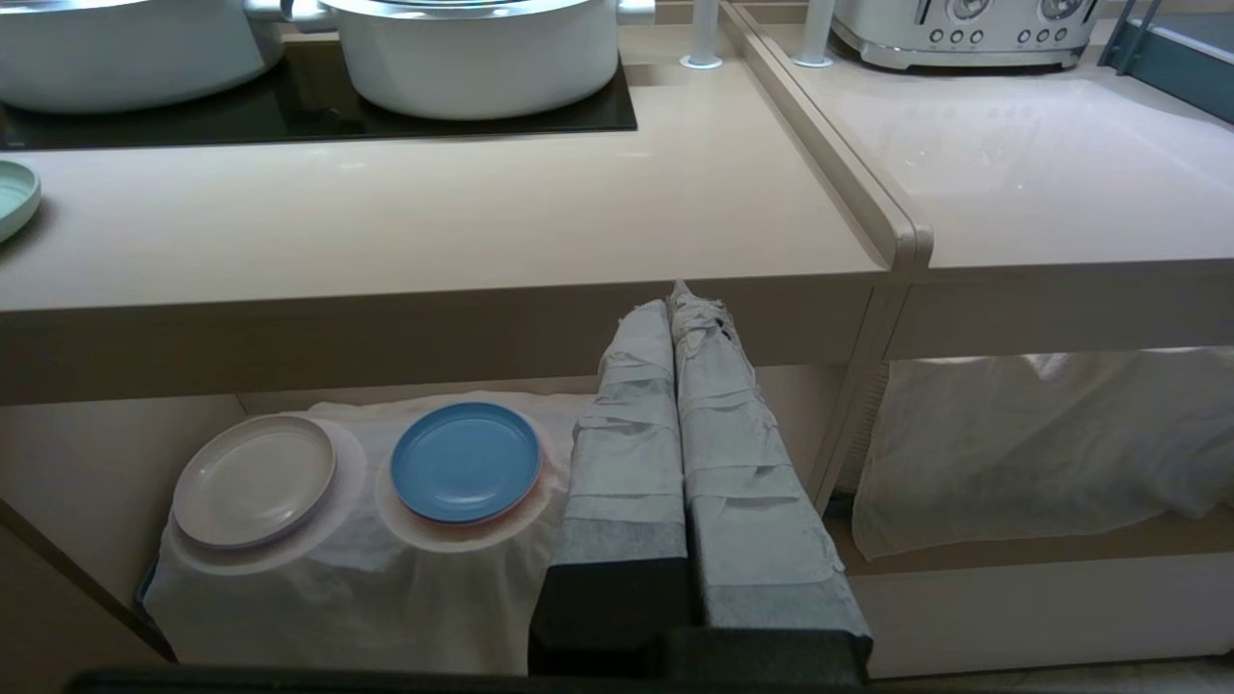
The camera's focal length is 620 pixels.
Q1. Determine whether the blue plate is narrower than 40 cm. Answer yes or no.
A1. Yes.

